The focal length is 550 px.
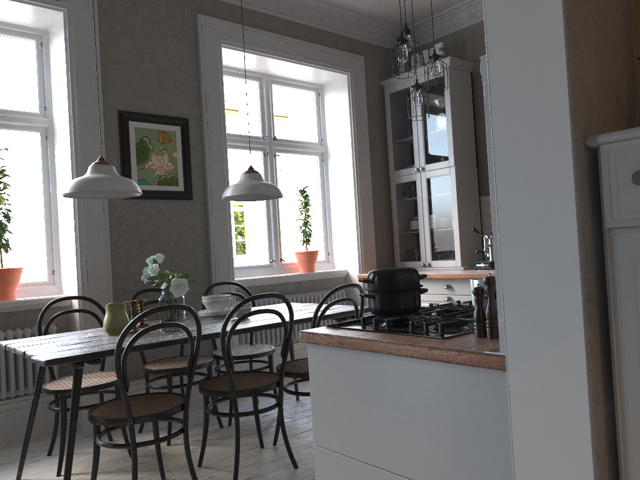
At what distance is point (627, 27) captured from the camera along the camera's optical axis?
123cm

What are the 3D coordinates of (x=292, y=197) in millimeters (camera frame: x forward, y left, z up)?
(9719, 908, 741)

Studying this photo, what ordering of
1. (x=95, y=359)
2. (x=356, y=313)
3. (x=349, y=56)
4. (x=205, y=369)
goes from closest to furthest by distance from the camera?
(x=95, y=359), (x=356, y=313), (x=205, y=369), (x=349, y=56)

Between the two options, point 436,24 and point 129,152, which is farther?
point 436,24

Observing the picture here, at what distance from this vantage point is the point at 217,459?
9.88 feet

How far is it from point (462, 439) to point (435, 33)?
497 centimetres

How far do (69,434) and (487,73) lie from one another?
7.39 feet

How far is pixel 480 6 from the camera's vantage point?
510 centimetres

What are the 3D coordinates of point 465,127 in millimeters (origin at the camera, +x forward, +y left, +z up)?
(5072, -1112, 1028)

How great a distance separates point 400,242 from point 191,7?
2.78 m

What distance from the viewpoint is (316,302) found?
16.6 feet

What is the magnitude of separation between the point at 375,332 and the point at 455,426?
1.31 feet

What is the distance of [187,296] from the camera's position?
411 centimetres

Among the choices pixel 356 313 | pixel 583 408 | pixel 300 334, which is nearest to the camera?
pixel 583 408

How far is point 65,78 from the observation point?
11.9ft

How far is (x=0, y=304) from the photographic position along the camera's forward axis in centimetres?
345

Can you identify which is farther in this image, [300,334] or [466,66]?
[466,66]

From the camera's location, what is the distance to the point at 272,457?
3.00 m

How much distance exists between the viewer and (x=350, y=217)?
5.34 m

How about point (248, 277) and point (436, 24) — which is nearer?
point (248, 277)

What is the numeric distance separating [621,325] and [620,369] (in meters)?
0.08

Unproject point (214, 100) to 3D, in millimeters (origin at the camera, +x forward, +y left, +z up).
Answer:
(4309, 1006, 1082)

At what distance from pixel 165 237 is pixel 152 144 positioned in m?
0.67
